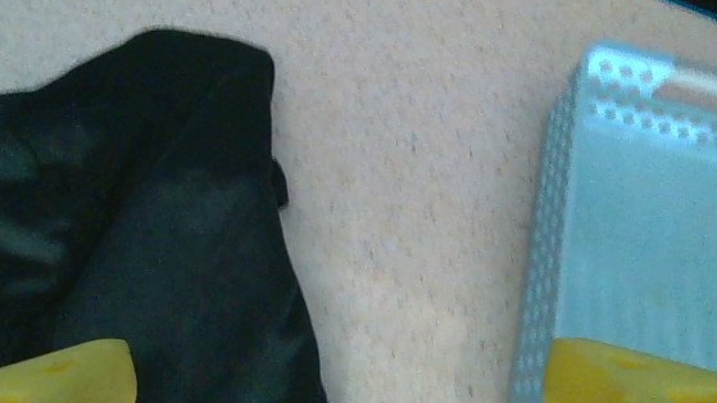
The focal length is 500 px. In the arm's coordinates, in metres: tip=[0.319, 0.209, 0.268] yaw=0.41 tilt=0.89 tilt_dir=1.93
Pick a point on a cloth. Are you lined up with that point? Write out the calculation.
Cloth: at (99, 204)
Going straight down, the gripper lands at: (313, 394)
Offset right in the image ≈ -0.132 m
Offset up in the image ≈ 0.106 m
Image right, in the arm's axes = (cos(yaw), sin(yaw)) = (cos(0.41), sin(0.41)) = (0.917, 0.399)
Image up, in the arm's axes = (-sin(yaw), cos(yaw)) = (-0.399, 0.917)
Move = offset right * image right + offset up * image up = -0.132 * (0.917, 0.399) + 0.106 * (-0.399, 0.917) = (-0.163, 0.045) m
New position = tip + move = (0.319, 0.209) + (-0.163, 0.045) = (0.156, 0.254) m
Distance to move = sqrt((-0.163)^2 + 0.045^2) = 0.169 m
Lined up (within 0.02 m)? 0.169 >= 0.02, so no
